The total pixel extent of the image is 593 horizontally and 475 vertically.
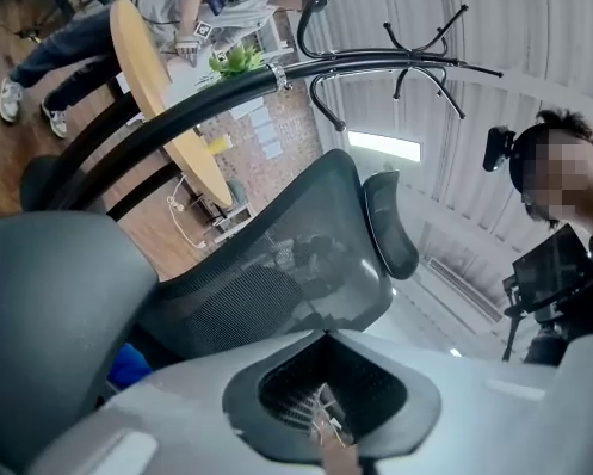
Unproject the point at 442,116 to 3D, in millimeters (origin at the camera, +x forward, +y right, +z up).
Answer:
(1253, 1430, 1247)

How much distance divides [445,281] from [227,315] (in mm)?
2765

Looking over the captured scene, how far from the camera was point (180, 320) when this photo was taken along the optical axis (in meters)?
0.264

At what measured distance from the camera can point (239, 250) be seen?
0.288 metres

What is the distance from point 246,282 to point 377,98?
100.08 inches

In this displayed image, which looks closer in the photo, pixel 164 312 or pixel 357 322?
pixel 164 312

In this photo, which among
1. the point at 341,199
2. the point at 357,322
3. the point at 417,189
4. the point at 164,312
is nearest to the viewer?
the point at 164,312

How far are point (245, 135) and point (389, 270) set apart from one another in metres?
2.513

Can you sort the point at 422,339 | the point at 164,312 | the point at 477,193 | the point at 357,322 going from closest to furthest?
the point at 164,312 < the point at 357,322 < the point at 477,193 < the point at 422,339

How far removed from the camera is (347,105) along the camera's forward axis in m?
2.250

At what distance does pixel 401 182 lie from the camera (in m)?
2.294

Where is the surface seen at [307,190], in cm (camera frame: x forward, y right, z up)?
(33.3, 1.9, 8.9)

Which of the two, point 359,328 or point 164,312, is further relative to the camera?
point 359,328

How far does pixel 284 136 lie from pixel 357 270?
2577 millimetres

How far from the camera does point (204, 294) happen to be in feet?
0.893

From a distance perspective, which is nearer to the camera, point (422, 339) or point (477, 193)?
point (477, 193)

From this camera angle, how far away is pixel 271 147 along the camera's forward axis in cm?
246.2

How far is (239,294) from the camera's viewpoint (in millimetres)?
300

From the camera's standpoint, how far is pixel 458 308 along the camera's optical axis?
187.0cm

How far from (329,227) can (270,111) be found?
2.566 meters

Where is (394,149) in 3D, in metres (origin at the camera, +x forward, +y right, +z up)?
(1.545, 0.970, 0.900)

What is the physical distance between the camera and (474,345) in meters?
1.816

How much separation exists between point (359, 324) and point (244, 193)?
2350mm
